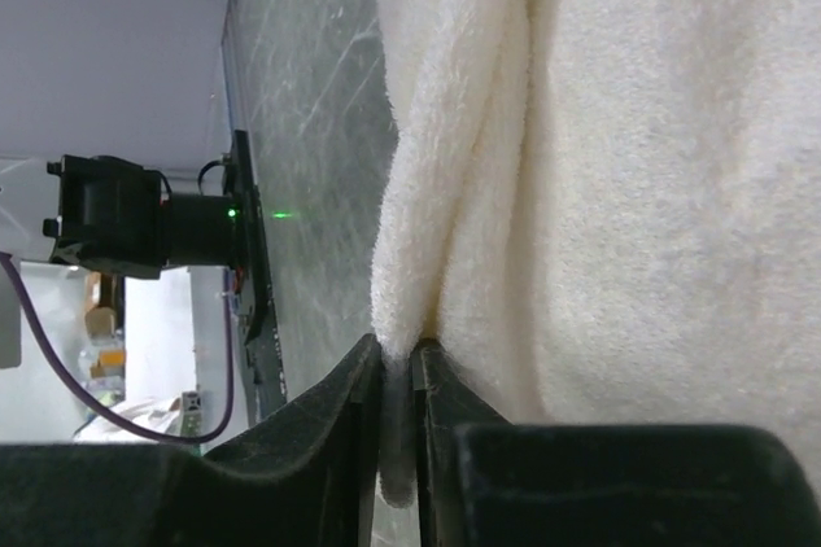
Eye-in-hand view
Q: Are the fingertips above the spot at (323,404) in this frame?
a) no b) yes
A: b)
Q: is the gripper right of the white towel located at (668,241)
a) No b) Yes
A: a)
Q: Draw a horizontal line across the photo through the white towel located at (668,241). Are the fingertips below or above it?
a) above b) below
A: b)
